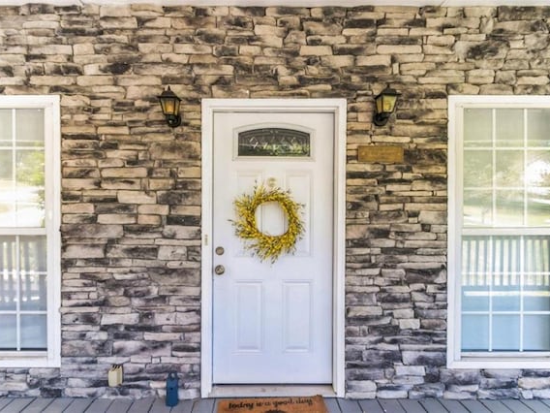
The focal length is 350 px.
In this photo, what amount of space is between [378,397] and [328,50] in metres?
2.57

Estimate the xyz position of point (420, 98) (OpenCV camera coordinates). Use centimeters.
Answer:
(107, -79, 257)

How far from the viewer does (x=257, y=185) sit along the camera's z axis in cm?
262

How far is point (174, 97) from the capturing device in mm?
2381

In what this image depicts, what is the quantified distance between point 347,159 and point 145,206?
4.99 ft

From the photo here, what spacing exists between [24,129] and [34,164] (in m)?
0.27

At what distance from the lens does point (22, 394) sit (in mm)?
2511

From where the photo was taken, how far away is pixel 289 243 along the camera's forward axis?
2.58m

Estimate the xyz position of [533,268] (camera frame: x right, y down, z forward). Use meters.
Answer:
(1.97, 0.47, 2.68)

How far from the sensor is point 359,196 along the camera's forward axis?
2.56 meters

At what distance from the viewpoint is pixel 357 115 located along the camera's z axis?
2.55 meters

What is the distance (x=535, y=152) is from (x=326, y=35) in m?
1.80

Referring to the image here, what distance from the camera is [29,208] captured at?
102 inches

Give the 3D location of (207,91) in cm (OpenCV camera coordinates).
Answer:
(-49, -84, 253)

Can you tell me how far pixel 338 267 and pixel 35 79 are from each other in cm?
260

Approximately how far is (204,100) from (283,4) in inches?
35.4

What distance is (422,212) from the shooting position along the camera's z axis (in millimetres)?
2574

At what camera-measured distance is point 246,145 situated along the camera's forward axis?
8.64 feet
